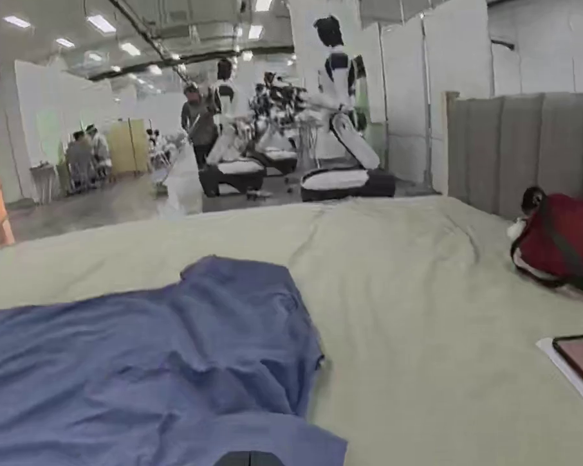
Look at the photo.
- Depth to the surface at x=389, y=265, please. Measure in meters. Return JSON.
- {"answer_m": 0.657}
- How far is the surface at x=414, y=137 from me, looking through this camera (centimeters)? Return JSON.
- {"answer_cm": 368.5}
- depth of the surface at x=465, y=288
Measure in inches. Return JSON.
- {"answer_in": 21.8}
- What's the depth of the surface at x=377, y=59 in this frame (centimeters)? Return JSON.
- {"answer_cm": 432.4}
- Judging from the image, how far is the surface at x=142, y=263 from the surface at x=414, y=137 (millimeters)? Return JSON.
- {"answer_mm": 3511}
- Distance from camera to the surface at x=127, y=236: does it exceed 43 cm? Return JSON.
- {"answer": true}
